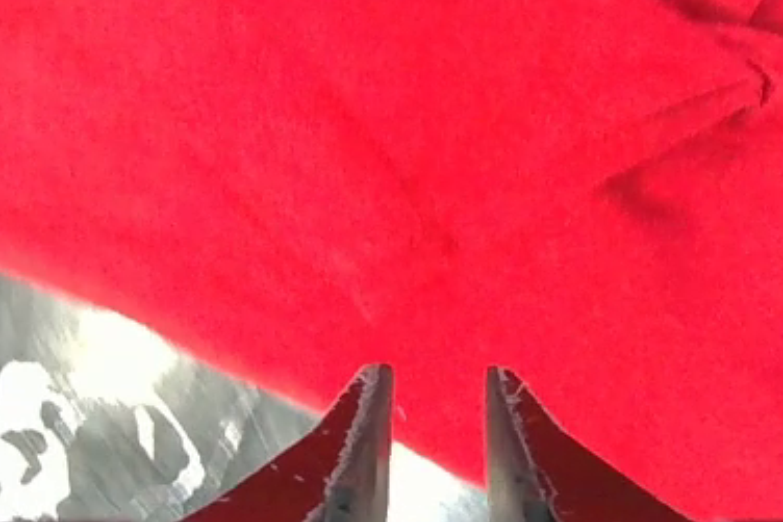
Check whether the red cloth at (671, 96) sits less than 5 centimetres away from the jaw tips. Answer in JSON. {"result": false}
